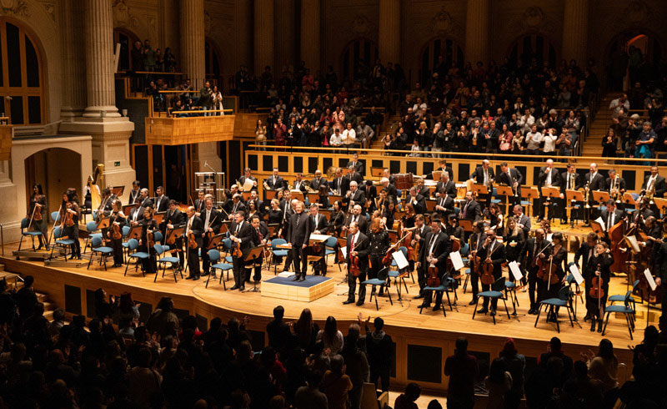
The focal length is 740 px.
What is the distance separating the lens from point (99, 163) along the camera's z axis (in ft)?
72.5

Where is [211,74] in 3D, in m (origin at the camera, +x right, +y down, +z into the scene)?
(-4.81, -5.11, 29.00)

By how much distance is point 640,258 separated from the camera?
46.2 feet

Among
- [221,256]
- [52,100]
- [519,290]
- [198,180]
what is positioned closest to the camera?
[519,290]

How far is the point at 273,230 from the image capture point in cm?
1677

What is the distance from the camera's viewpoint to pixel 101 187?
71.8 feet

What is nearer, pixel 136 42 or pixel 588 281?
pixel 588 281

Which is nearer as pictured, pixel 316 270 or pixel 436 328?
pixel 436 328

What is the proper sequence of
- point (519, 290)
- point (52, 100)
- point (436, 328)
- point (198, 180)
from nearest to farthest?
point (436, 328)
point (519, 290)
point (52, 100)
point (198, 180)

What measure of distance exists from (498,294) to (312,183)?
8.55 m

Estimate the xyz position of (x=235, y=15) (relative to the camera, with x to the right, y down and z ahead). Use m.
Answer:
(-3.91, -7.54, 29.39)

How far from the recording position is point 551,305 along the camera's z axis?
41.7 feet

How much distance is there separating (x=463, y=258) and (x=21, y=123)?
13979 mm

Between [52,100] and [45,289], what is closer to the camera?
[45,289]

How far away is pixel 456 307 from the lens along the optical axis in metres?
13.8

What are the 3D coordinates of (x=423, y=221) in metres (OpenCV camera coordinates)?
(1.82, 0.34, 14.77)

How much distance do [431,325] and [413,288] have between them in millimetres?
2769

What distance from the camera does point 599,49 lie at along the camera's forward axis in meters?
26.8

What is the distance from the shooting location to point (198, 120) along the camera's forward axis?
22.9m

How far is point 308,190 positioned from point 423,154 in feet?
14.8

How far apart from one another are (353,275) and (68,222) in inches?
283

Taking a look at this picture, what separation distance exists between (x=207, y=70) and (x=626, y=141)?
16034 millimetres

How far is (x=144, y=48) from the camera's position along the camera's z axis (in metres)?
23.8
